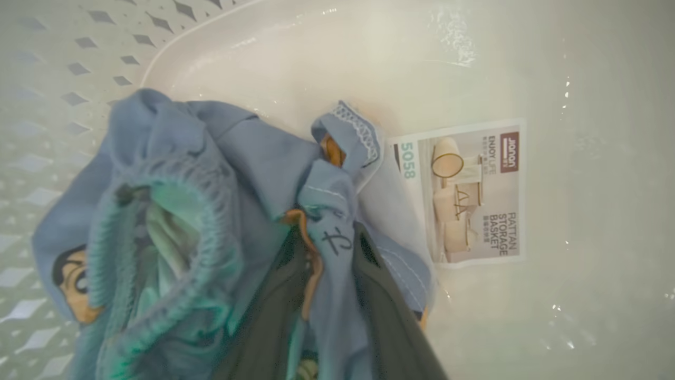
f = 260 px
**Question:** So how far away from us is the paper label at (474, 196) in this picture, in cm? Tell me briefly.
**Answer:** The depth of the paper label at (474, 196) is 11.2 centimeters.

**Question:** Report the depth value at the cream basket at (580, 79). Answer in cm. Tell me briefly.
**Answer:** The cream basket at (580, 79) has a depth from the camera of 9.5 centimeters.

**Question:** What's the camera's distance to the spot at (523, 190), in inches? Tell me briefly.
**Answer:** From the viewpoint of this photo, the spot at (523, 190) is 4.3 inches away.

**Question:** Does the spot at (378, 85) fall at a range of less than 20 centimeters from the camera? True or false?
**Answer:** True.

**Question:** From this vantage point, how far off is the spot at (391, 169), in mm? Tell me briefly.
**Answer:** The camera sees the spot at (391, 169) at a depth of 109 millimeters.

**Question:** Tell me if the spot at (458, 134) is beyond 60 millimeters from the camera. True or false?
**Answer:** True.

